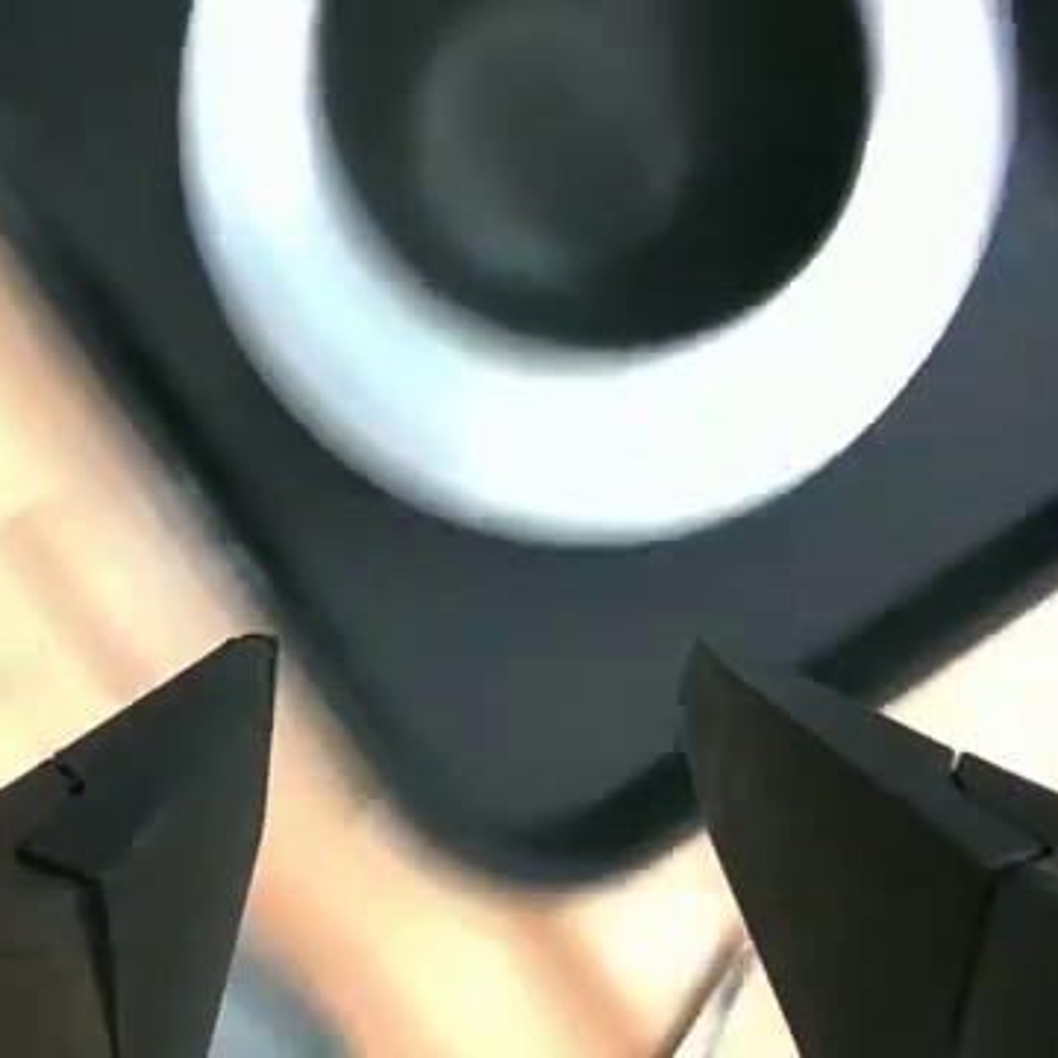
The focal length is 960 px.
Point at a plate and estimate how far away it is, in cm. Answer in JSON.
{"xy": [653, 442], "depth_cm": 32.7}
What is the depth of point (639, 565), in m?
0.34
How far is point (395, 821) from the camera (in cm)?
34.2
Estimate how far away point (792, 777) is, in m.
0.08
